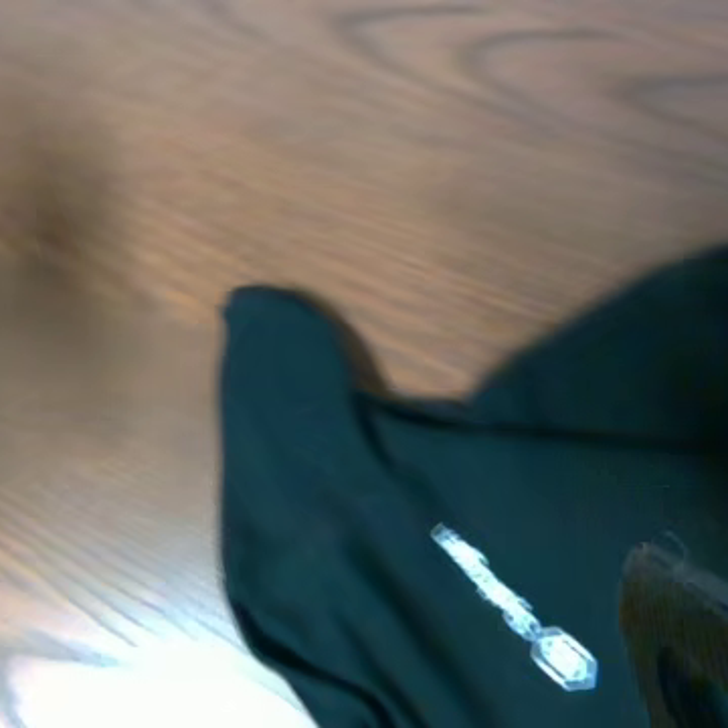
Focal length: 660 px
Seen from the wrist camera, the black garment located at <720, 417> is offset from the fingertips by 227 mm to the right.
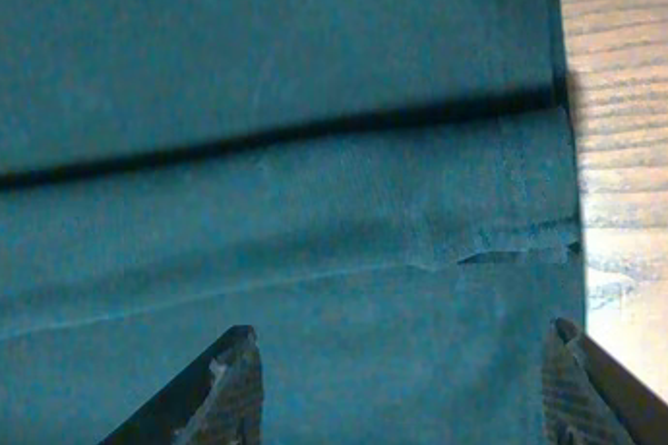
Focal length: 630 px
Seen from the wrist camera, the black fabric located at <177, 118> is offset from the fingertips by 76 mm to the left.
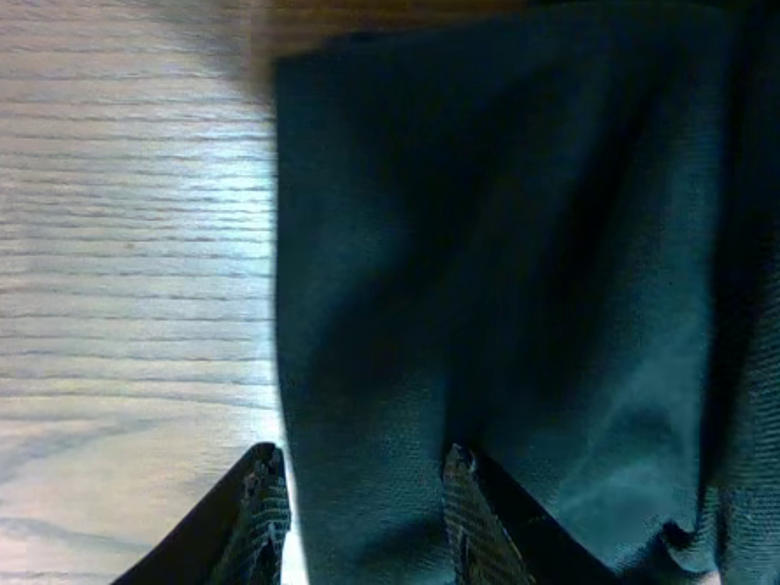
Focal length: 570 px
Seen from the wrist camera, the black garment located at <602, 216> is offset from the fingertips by 47 mm to the right.
